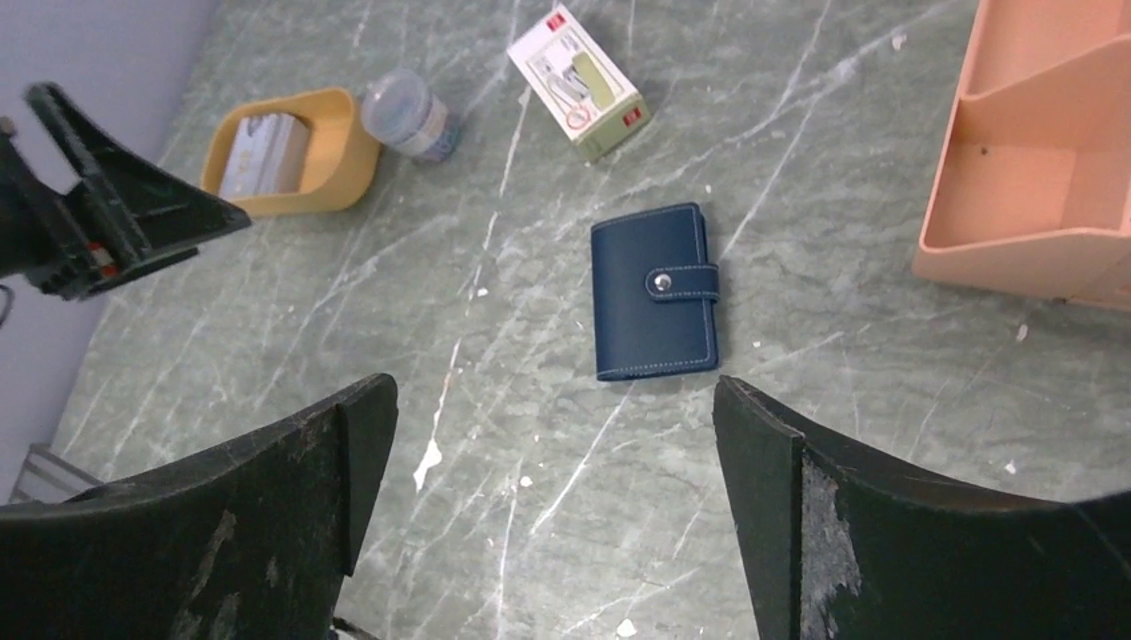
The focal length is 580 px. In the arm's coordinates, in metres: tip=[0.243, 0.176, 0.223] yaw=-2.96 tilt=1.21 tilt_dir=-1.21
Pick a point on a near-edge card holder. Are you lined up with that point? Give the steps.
Near-edge card holder: at (654, 270)
Spot straight below the gripper: (720, 448)
Gap right in the image: about -0.027 m
Gap up in the image: about 0.106 m
Image right, in the arm's axes = (cos(yaw), sin(yaw)) = (cos(-2.96), sin(-2.96)) = (-0.984, -0.181)
Image up, in the arm's axes = (-sin(yaw), cos(yaw)) = (0.181, -0.984)
Move = gap right * image right + gap up * image up = -0.027 * (-0.984, -0.181) + 0.106 * (0.181, -0.984) = (0.046, -0.099) m
New position = tip + move = (0.243, 0.176) + (0.046, -0.099) = (0.289, 0.077) m
Length of the move = sqrt(0.046^2 + (-0.099)^2) = 0.109 m
Lined up (within 0.02 m)? 0.109 >= 0.02, so no
